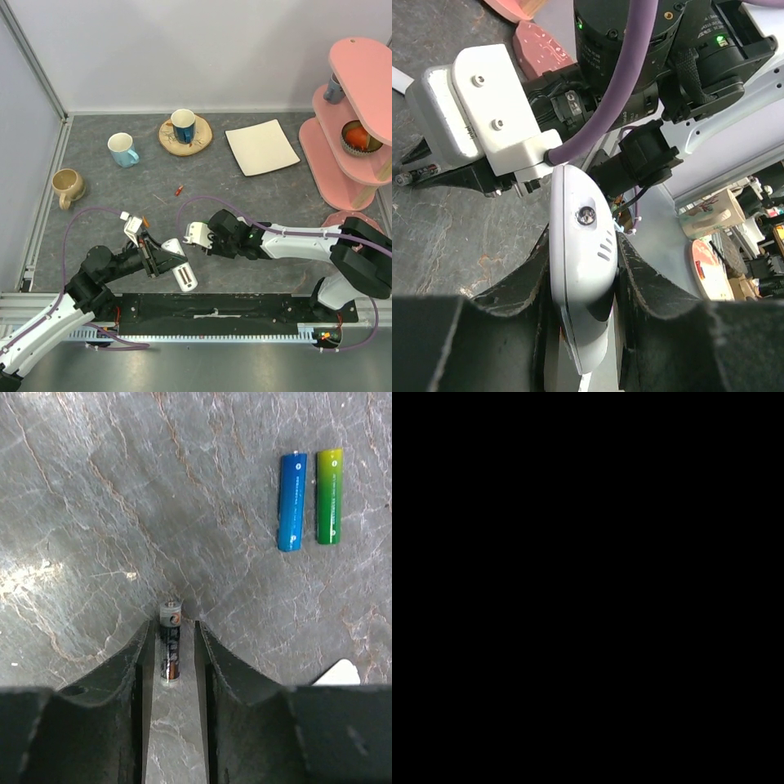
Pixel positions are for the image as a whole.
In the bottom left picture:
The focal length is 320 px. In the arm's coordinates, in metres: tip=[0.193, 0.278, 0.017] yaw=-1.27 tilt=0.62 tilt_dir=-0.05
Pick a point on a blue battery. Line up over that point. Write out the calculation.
Blue battery: at (291, 501)
Where the gripper would land: (173, 627)
Offset right in the image ≈ 0.053 m
Offset up in the image ≈ 0.056 m
Image right, in the arm's axes = (cos(yaw), sin(yaw)) = (cos(-1.27), sin(-1.27)) = (0.296, -0.955)
Image up, in the arm's axes = (-sin(yaw), cos(yaw)) = (0.955, 0.296)
Move = offset right * image right + offset up * image up = 0.053 * (0.296, -0.955) + 0.056 * (0.955, 0.296) = (0.069, -0.034) m
Goal = tip + move = (0.193, 0.278) + (0.069, -0.034) = (0.262, 0.244) m
Distance to move = sqrt(0.069^2 + (-0.034)^2) = 0.077 m
Lined up before the move (within 0.02 m)? 0.077 >= 0.02, so no
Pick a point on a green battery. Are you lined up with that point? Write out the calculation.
Green battery: at (328, 496)
Where the gripper would land: (173, 627)
Offset right in the image ≈ 0.072 m
Offset up in the image ≈ 0.058 m
Image right, in the arm's axes = (cos(yaw), sin(yaw)) = (cos(-1.27), sin(-1.27)) = (0.296, -0.955)
Image up, in the arm's axes = (-sin(yaw), cos(yaw)) = (0.955, 0.296)
Move = offset right * image right + offset up * image up = 0.072 * (0.296, -0.955) + 0.058 * (0.955, 0.296) = (0.077, -0.052) m
Goal = tip + move = (0.193, 0.278) + (0.077, -0.052) = (0.270, 0.226) m
Distance to move = sqrt(0.077^2 + (-0.052)^2) = 0.093 m
Lined up (within 0.02 m)? 0.093 >= 0.02, so no
